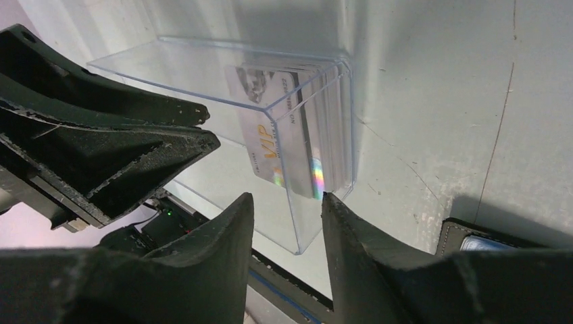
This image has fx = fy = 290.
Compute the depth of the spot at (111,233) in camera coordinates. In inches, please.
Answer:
18.5 inches
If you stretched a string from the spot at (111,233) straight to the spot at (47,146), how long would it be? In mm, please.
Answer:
385 millimetres
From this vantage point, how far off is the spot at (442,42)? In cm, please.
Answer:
11.6 centimetres
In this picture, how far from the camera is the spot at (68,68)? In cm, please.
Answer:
17.8 centimetres
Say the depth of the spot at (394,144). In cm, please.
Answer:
15.8 centimetres
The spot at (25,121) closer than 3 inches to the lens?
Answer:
no
